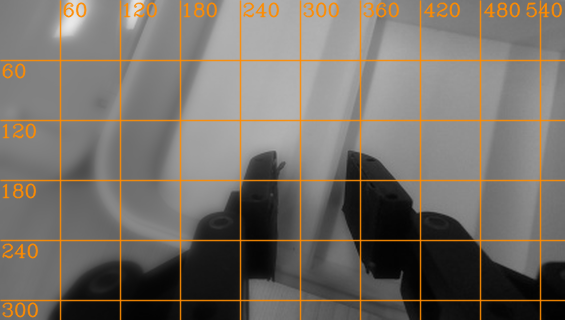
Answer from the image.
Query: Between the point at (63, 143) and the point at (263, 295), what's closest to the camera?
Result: the point at (63, 143)
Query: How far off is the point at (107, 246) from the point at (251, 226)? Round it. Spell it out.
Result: twenty-one centimetres
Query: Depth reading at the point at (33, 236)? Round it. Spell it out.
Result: twenty-three centimetres
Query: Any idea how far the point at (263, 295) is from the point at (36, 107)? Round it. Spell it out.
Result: eighteen centimetres
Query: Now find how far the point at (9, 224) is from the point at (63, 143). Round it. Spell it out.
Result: seventeen centimetres
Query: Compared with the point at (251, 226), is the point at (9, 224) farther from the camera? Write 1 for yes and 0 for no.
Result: 1
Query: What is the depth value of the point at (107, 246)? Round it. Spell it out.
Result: twenty-three centimetres
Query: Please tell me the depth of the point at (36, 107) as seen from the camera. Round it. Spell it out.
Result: sixteen centimetres
